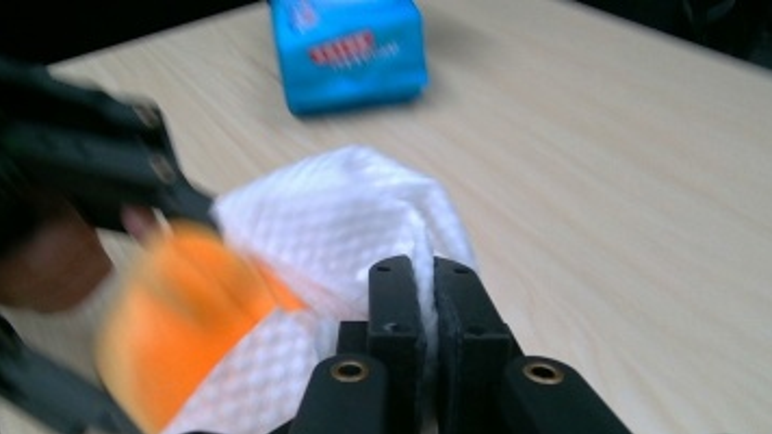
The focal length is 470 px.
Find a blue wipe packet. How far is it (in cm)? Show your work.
Position in the image: (350, 42)
Edge pixels: (280, 58), (422, 44)
Size in the image = sqrt((422 - 280)**2 + (58 - 44)**2) = 143 px
Actual size ~ 10.6 cm
Depth = focal length * actual size / size in the image = 470 * 10.6 / 143 = 34.8 cm
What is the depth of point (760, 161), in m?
0.327
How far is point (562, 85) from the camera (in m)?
0.400
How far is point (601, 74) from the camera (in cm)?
41.1
